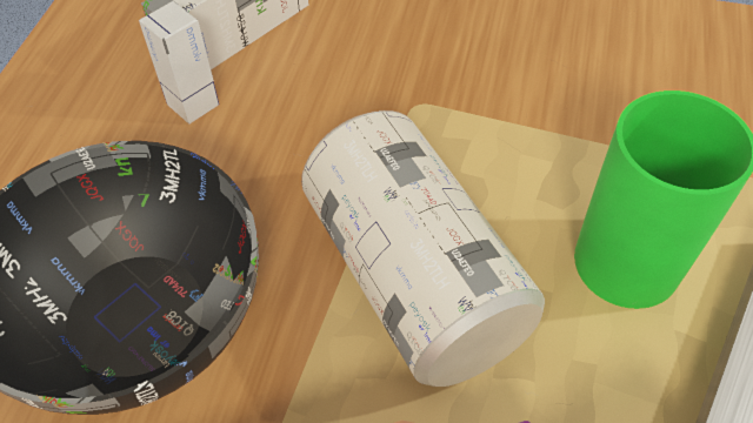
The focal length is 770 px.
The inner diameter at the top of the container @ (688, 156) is 0.052 m.
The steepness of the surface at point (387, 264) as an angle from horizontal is 47°.
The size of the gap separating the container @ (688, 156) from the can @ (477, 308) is 0.040 m.
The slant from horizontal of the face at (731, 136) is 90°.
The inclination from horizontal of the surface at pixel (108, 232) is 44°.
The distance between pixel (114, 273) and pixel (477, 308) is 0.193 m.
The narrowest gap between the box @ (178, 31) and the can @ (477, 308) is 0.099 m.
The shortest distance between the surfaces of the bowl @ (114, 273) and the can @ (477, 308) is 0.033 m.
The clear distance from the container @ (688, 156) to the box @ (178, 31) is 0.222 m.
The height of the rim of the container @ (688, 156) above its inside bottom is 0.094 m.
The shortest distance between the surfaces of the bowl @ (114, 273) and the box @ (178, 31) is 0.060 m.
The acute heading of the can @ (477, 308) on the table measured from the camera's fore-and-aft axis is 27°.
